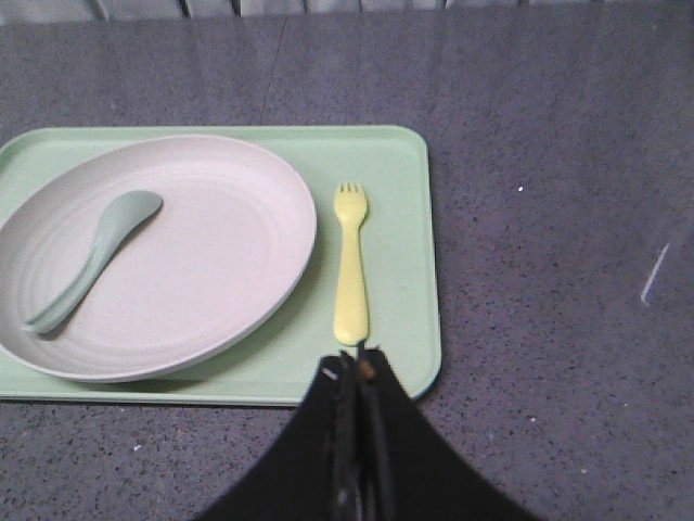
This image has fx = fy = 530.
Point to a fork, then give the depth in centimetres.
(350,265), 36.9 cm

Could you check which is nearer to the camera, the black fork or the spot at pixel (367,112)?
Can't see any black fork

